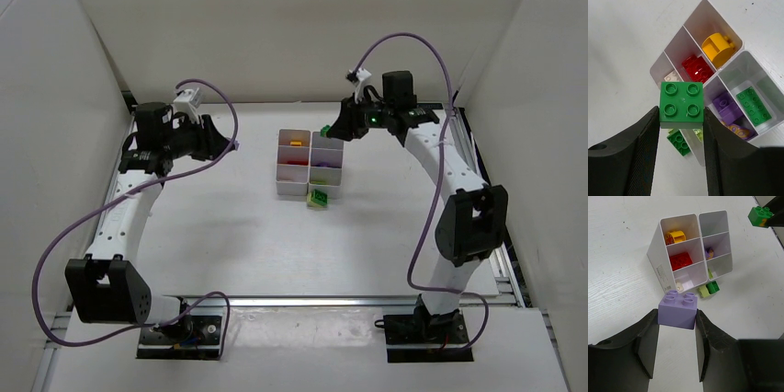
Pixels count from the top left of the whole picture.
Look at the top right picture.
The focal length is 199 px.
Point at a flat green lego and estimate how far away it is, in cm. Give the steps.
Pixel: (754, 105)
Opposite edges: (743, 91), (763, 122)
Size in pixels = √((763 - 743)² + (122 - 91)²) = 37 px
Physical size ≈ 6.3 cm
Depth = focal length · physical size / size in pixels = 199 · 6.3 / 37 = 33.9 cm
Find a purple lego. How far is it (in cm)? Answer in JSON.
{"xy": [728, 106], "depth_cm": 31.6}
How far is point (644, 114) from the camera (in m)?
0.42
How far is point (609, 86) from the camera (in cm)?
46.1
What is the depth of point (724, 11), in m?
0.41
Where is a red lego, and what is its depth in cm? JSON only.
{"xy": [697, 68], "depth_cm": 35.4}
